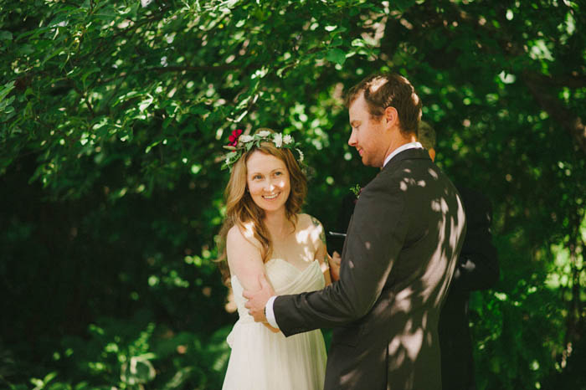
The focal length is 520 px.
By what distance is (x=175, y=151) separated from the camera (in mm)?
4438

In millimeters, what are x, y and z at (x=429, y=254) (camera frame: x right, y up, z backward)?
(574, -253, -2184)

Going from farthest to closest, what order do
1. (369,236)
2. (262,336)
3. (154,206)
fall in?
(154,206), (262,336), (369,236)

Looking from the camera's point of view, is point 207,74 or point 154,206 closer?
point 207,74

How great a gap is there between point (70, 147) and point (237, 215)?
154 cm

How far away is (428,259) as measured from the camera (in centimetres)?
219

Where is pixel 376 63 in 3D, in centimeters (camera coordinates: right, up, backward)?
(63, 100, -391)

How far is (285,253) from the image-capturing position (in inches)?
108

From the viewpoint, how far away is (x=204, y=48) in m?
4.38

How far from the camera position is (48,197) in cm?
552

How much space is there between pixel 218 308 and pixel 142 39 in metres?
3.99

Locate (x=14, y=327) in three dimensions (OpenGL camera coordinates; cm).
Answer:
(-344, -164, -639)

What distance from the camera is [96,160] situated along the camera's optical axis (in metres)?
4.47

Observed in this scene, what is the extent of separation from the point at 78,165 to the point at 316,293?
107 inches

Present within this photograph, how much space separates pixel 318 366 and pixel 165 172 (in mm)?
2364

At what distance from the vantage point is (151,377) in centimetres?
529

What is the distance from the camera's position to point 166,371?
5504mm

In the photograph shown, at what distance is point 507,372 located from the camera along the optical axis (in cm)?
398

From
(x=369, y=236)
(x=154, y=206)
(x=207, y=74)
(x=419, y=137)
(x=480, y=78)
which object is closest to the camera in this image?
(x=369, y=236)

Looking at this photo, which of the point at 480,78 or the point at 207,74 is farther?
the point at 480,78

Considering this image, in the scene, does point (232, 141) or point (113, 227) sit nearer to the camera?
point (232, 141)

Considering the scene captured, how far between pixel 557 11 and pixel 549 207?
71.2 inches

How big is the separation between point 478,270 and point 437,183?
41.4 inches
